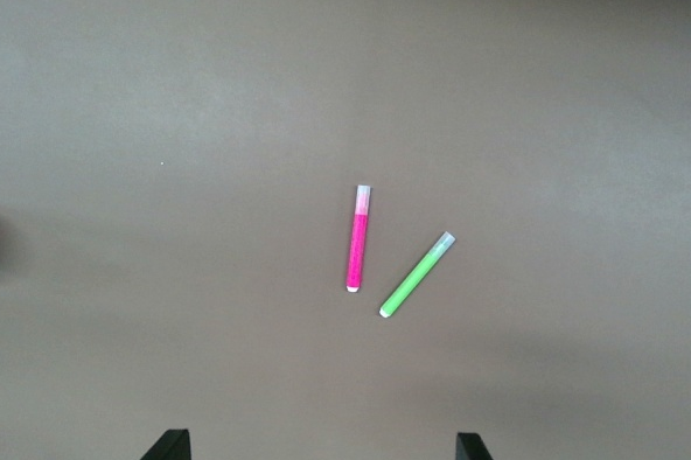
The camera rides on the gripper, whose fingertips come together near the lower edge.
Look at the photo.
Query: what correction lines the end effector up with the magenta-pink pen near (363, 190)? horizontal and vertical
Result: right by 2.2 cm, up by 12.2 cm
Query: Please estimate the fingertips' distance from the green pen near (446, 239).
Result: about 42.7 cm
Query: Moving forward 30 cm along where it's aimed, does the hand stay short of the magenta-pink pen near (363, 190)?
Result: yes
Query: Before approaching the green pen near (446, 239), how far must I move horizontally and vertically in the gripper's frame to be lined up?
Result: right by 12.4 cm, up by 6.3 cm
